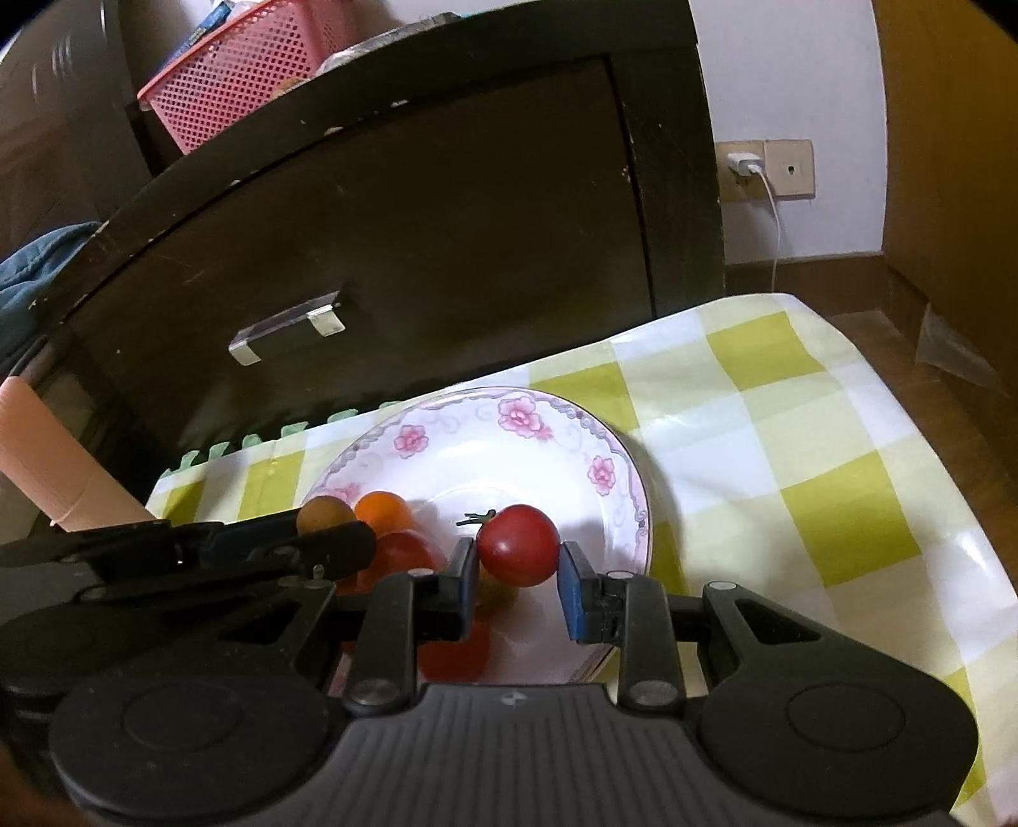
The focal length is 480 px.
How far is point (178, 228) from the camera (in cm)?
22.5
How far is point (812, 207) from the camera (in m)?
0.558
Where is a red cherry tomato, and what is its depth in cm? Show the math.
Location: (517, 544)
Edges: (496, 514), (544, 580)
Size in pixels = √((544 − 496)² + (580 − 514)²) = 82 px
Actual size ≈ 2.5 cm
Distance from the camera = focal length × actual size / size in pixels = 480 × 2.5 / 82 = 14.6 cm
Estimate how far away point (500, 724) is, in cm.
5.1
